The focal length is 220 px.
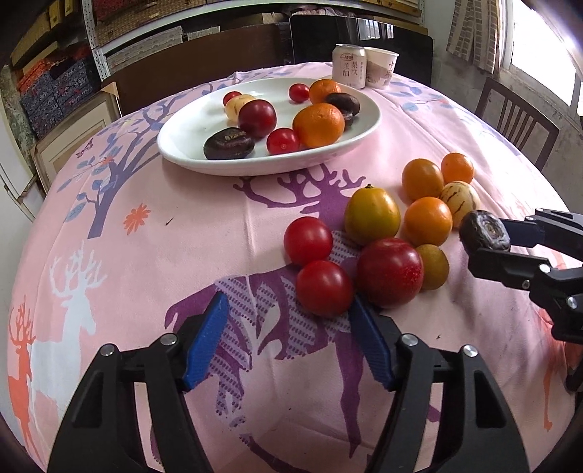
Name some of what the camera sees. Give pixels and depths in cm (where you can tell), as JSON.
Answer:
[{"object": "red apple", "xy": [390, 271], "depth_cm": 9.8}, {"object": "white plate", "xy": [182, 145], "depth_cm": 21.5}, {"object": "paper cup", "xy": [382, 67], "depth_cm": 30.1}, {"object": "drink can", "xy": [348, 65], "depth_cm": 29.8}, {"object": "red tomato", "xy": [324, 287], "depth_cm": 10.6}, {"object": "wooden chair", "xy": [517, 120]}]

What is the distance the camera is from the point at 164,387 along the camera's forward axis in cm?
5.0

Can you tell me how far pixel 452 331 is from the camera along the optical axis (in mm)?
104

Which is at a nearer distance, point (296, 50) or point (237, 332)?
point (237, 332)

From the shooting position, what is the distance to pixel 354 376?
99 mm

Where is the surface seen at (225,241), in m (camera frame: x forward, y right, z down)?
(0.152, -0.044, 0.001)

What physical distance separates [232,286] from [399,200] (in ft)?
0.472

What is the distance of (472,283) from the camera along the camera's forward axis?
119 mm

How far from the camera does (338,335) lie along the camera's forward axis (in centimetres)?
11.3

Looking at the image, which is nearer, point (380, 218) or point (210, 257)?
point (380, 218)

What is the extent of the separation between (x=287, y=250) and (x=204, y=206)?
0.085 meters

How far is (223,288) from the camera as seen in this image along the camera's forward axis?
0.133 meters

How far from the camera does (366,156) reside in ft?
0.663

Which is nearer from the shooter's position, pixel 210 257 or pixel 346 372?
pixel 346 372

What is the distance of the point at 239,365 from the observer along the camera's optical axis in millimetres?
106

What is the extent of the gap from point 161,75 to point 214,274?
1.099m

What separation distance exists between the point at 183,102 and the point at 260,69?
0.775 feet

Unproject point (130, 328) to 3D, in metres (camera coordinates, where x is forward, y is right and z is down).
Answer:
(0.117, -0.108, 0.060)
